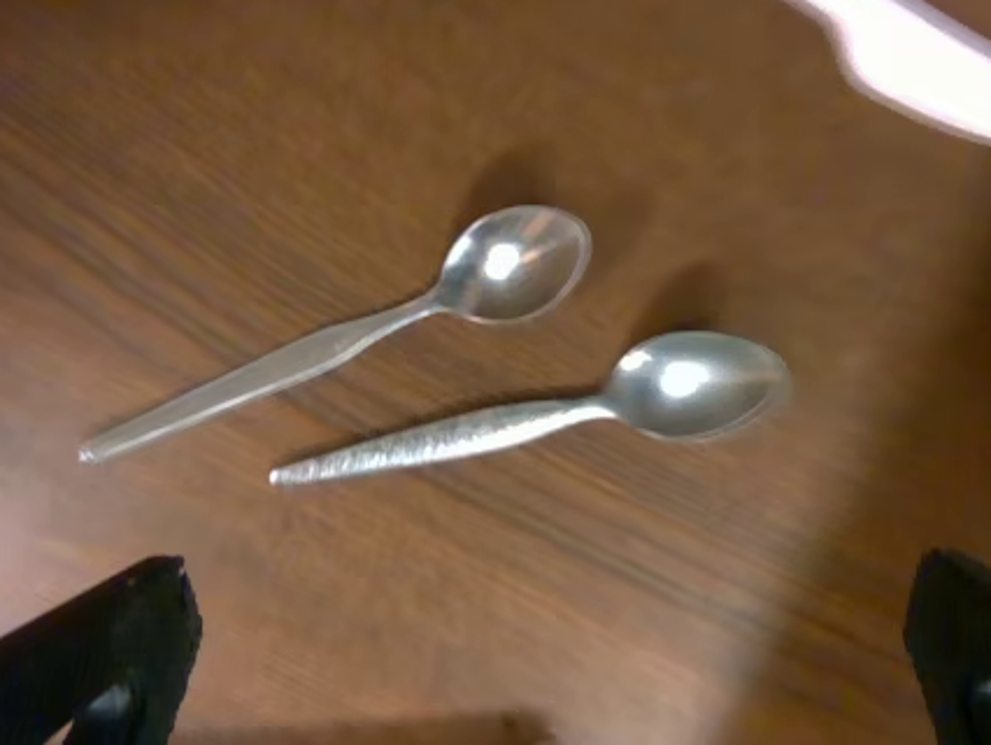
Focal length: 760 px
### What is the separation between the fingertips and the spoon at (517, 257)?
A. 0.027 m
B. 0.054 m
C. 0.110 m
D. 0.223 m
C

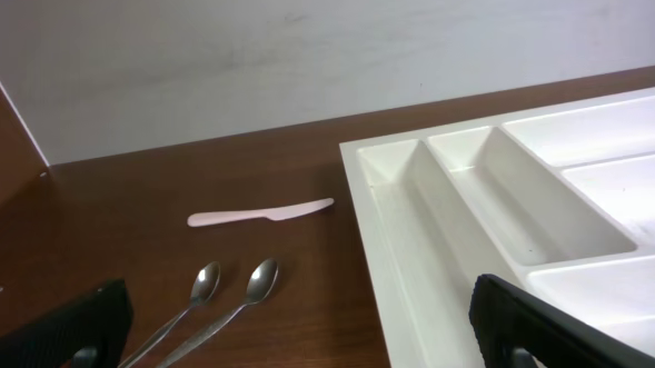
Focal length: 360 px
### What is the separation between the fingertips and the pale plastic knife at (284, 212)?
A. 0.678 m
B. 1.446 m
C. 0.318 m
C

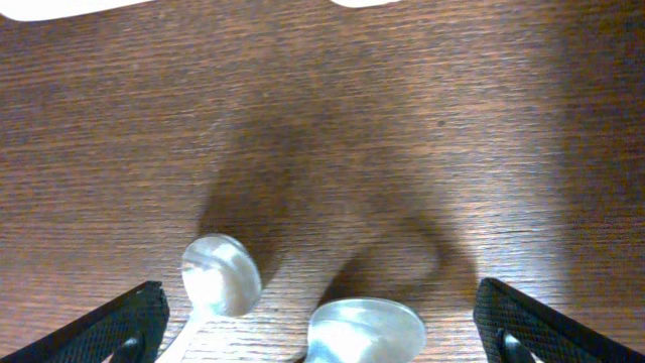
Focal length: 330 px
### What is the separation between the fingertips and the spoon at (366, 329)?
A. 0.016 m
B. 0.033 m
A

